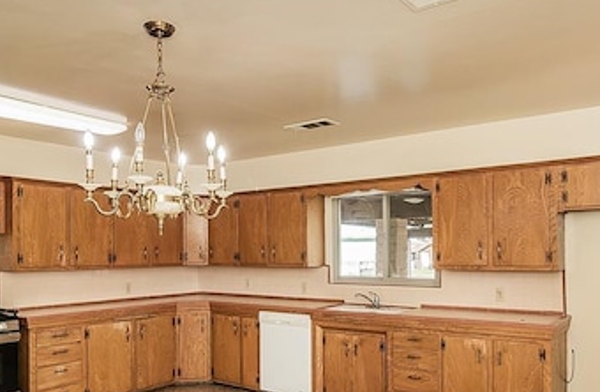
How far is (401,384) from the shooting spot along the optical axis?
13.7 ft

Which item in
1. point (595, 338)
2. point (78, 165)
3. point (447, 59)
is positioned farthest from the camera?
point (78, 165)

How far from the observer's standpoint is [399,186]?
16.1 feet

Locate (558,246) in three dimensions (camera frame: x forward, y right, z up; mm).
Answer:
(3897, 2113, -420)

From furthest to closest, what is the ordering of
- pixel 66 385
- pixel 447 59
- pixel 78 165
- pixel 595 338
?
pixel 78 165 → pixel 66 385 → pixel 595 338 → pixel 447 59

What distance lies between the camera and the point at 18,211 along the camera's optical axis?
484cm

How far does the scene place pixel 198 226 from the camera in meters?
6.41

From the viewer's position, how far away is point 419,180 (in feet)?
15.6

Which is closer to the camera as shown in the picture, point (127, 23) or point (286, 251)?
point (127, 23)

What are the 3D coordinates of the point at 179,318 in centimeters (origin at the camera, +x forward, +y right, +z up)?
(564, -141, -145)

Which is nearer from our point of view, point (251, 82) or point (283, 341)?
point (251, 82)

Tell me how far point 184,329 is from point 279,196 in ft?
6.26

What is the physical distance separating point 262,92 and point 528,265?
257 cm

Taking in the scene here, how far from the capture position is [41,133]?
4.88m

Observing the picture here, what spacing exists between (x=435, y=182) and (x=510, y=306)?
4.35ft

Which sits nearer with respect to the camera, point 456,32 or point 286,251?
point 456,32

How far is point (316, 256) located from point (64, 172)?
2.88m

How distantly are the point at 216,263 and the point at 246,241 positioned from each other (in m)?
0.58

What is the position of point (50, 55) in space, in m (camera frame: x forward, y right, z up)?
(2.98, -1.42, 0.78)

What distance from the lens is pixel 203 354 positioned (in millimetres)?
5633

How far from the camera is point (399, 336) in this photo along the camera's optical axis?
4.24m

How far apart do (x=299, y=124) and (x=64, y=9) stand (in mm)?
2367

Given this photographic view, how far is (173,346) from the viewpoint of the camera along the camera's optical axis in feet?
18.2
